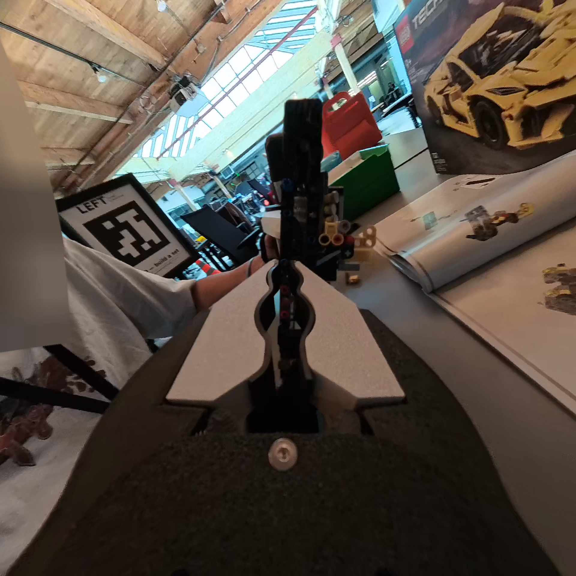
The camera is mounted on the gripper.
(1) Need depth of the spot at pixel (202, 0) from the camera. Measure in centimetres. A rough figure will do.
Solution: 354 centimetres.
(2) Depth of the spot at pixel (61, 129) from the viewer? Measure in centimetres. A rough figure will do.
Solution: 388 centimetres.
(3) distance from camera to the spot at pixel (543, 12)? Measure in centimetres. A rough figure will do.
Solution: 21 centimetres.
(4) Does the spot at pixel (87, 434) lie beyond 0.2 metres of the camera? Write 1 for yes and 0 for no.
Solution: 1
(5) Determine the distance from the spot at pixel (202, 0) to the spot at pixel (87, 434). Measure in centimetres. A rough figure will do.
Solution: 555 centimetres.
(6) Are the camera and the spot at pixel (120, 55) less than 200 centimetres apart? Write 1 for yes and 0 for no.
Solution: 0
